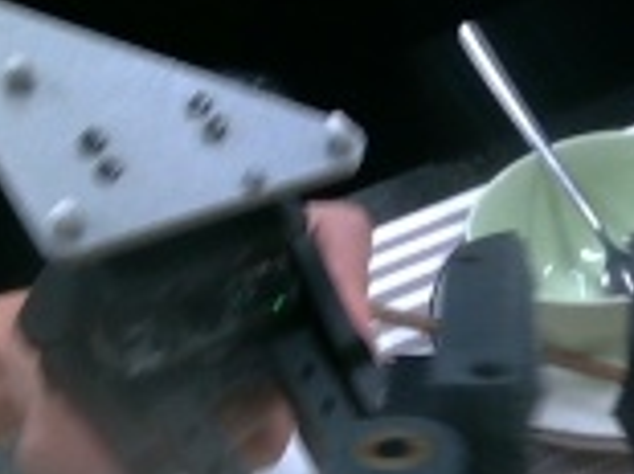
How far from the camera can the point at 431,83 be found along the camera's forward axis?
1440 millimetres

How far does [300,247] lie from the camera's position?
228mm

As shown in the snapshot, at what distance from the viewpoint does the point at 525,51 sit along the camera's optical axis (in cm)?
145.9

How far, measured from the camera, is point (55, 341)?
214 mm

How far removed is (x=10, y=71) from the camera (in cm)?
18.3

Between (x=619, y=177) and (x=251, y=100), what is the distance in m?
0.272

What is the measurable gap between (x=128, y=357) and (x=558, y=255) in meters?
0.268

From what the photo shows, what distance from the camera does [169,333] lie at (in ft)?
0.694

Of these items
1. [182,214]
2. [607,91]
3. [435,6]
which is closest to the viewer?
[182,214]

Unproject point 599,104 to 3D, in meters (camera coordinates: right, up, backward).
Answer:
(0.511, 0.243, -1.554)

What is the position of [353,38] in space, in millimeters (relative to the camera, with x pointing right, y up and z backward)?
(60, 299, -1359)

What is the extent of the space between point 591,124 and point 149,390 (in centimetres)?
149.0

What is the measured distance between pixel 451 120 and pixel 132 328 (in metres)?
1.322

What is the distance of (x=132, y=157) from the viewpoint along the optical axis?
178mm

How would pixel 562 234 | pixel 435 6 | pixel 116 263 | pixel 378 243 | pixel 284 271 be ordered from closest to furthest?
pixel 116 263 < pixel 284 271 < pixel 562 234 < pixel 378 243 < pixel 435 6

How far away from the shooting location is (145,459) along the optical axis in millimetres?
203

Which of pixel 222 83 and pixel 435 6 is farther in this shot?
pixel 435 6

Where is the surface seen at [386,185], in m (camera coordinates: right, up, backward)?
(0.121, 0.086, -1.506)

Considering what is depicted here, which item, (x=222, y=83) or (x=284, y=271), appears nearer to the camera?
(x=222, y=83)

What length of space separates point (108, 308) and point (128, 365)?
14 millimetres

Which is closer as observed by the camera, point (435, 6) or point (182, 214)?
point (182, 214)

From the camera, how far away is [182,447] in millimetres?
204

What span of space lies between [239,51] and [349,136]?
117.0cm
